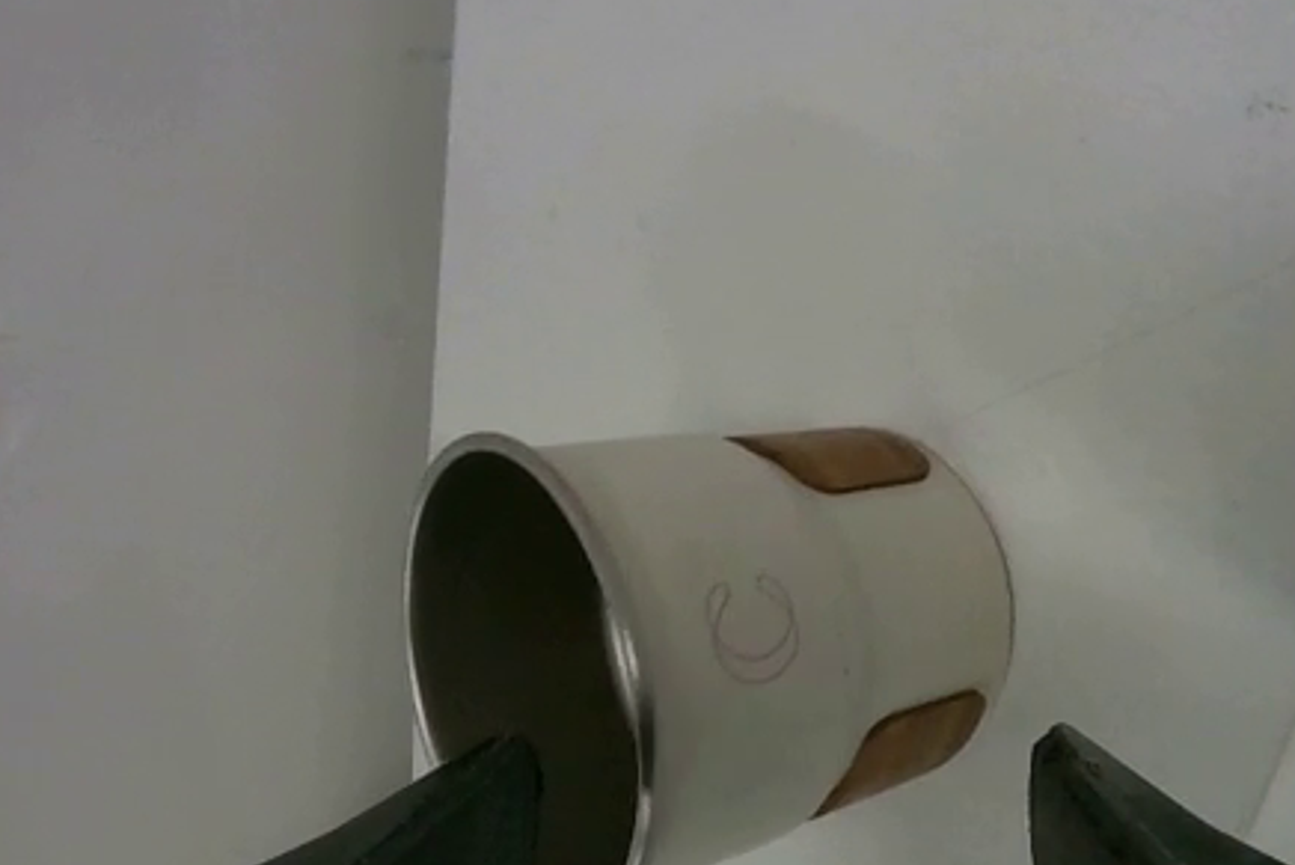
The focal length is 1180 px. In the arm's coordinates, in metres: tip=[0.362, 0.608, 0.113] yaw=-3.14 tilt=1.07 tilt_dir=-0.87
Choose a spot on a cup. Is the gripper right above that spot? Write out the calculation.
Cup: pixel (735, 637)
Spot straight below the gripper: (1120, 675)
Offset right in the image ≈ -0.016 m
Offset up in the image ≈ 0.012 m
Image right, in the arm's axes = (cos(yaw), sin(yaw)) = (cos(-3.14), sin(-3.14)) = (-1.000, -0.002)
Image up, in the arm's axes = (-sin(yaw), cos(yaw)) = (0.002, -1.000)
Move = offset right × image right + offset up × image up = -0.016 × (-1.000, -0.002) + 0.012 × (0.002, -1.000) = (0.016, -0.012) m
New position = tip + move = (0.362, 0.608) + (0.016, -0.012) = (0.378, 0.596) m
Length of the move = √(0.016² + (-0.012)²) = 0.02000 m
Lined up (within 0.02 m)? 0.02000 ≥ 0.02, so no
